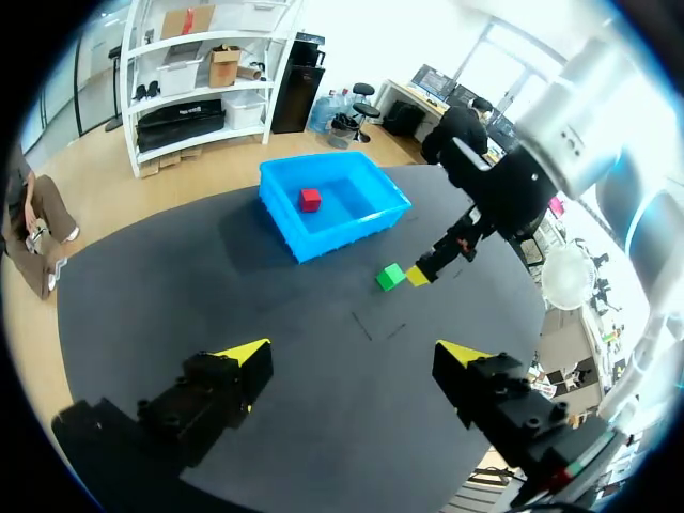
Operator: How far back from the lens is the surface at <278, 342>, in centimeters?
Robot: 26
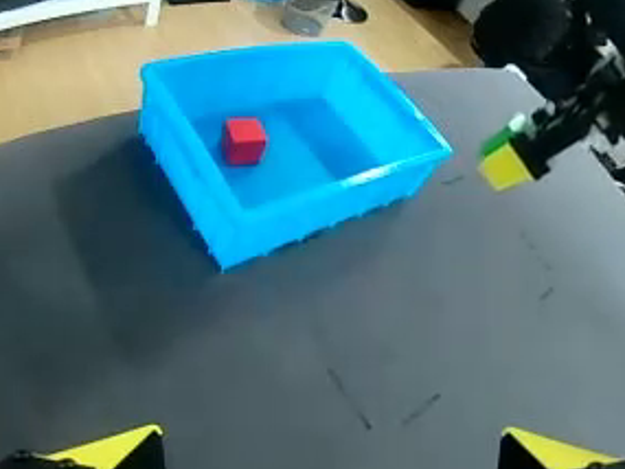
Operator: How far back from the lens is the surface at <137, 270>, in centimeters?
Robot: 31
